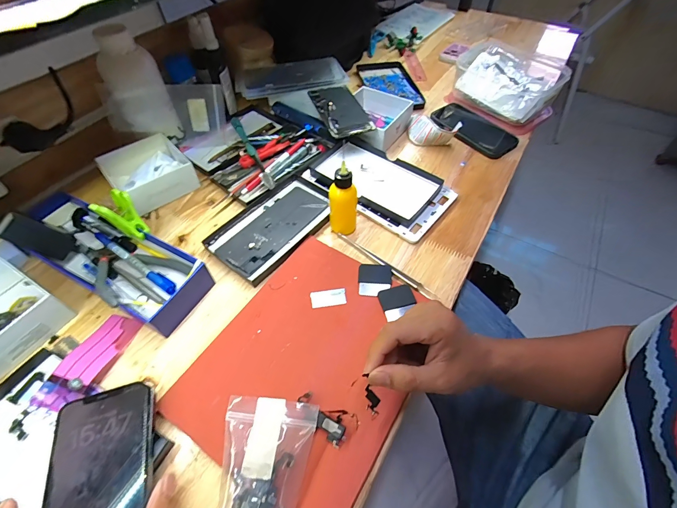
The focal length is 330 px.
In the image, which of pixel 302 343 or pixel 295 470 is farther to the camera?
pixel 302 343

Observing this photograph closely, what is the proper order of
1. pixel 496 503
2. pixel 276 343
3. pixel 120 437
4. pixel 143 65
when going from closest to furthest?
pixel 120 437 < pixel 276 343 < pixel 496 503 < pixel 143 65

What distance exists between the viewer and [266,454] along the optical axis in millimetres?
260

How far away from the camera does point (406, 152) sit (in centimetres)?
54.7

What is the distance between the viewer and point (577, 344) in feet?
1.182

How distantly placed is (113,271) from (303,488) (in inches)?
12.60

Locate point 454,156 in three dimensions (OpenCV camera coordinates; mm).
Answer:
(192, -161, 540)

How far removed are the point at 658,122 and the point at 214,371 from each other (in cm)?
189.3

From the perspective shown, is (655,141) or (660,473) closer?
(660,473)

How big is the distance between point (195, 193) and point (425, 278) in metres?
0.351

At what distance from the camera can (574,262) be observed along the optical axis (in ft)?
5.435

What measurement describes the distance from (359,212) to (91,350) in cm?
34.7

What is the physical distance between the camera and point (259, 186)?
47.7cm

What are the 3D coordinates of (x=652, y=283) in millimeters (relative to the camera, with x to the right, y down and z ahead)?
(1429, 135, 1486)

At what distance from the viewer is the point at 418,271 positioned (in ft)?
1.336

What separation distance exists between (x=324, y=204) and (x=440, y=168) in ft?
0.651

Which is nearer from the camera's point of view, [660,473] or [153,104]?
[660,473]

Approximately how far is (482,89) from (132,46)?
21.14 inches

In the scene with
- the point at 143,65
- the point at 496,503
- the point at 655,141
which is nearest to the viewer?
the point at 496,503

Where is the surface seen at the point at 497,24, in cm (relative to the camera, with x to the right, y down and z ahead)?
(37.9, -54.8, 78.0)

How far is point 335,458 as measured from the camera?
28.4cm

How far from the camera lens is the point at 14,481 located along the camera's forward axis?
273mm

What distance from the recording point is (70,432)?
277mm
